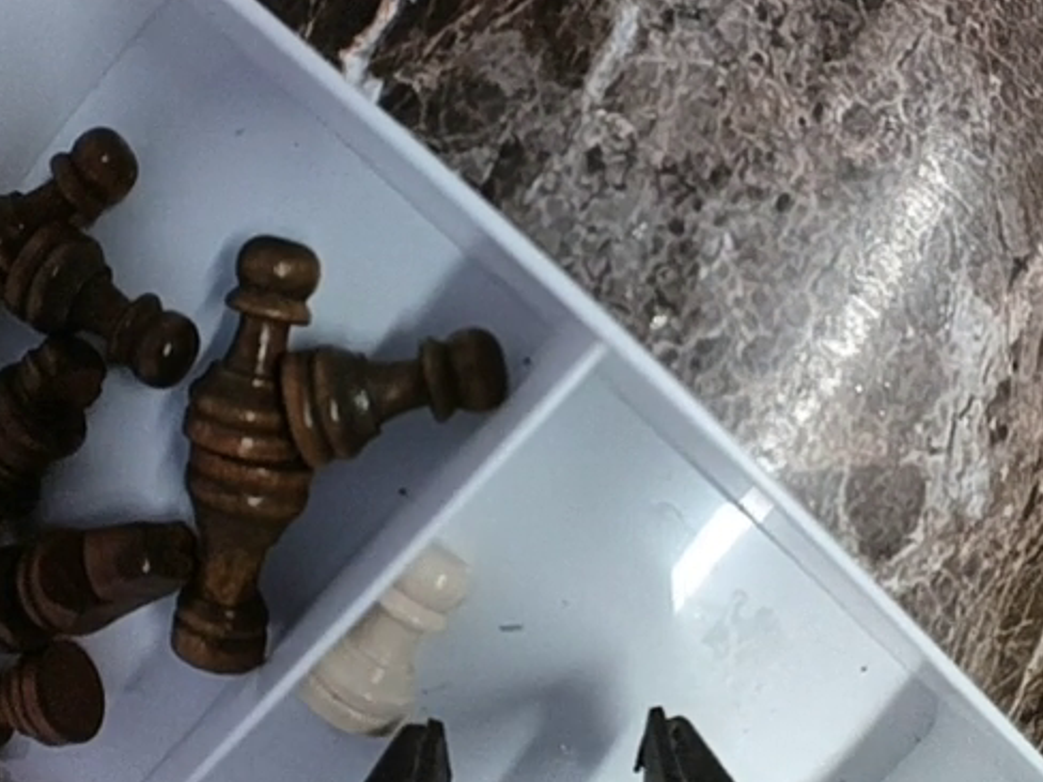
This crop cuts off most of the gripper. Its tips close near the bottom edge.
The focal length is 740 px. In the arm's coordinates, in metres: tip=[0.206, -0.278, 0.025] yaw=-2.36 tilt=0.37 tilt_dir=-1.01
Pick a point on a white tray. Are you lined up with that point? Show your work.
White tray: at (655, 575)
Where the gripper would land: (539, 710)
Offset right in the picture ≈ 0.018 m
Offset up in the picture ≈ 0.022 m
Picture right, in the arm's axes = (cos(yaw), sin(yaw)) = (cos(-2.36), sin(-2.36)) = (-0.710, -0.704)
Picture up, in the arm's axes = (-sin(yaw), cos(yaw)) = (0.704, -0.710)
Move = offset right × picture right + offset up × picture up = 0.018 × (-0.710, -0.704) + 0.022 × (0.704, -0.710) = (0.003, -0.028) m
Goal = tip + move = (0.206, -0.278) + (0.003, -0.028) = (0.209, -0.306) m
Distance to move = √(0.003² + (-0.028)²) = 0.028 m
Lined up (within 0.02 m)? 0.028 ≥ 0.02, so no
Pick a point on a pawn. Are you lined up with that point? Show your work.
Pawn: at (364, 686)
Where the gripper would land: (539, 710)
Offset right in the picture ≈ -0.024 m
Offset up in the picture ≈ 0.010 m
Picture right, in the arm's axes = (cos(yaw), sin(yaw)) = (cos(-2.36), sin(-2.36)) = (-0.710, -0.704)
Picture up, in the arm's axes = (-sin(yaw), cos(yaw)) = (0.704, -0.710)
Move = offset right × picture right + offset up × picture up = -0.024 × (-0.710, -0.704) + 0.010 × (0.704, -0.710) = (0.024, 0.010) m
Goal = tip + move = (0.206, -0.278) + (0.024, 0.010) = (0.230, -0.268) m
Distance to move = √(0.024² + 0.010²) = 0.026 m
Lined up (within 0.02 m)? 0.026 ≥ 0.02, so no
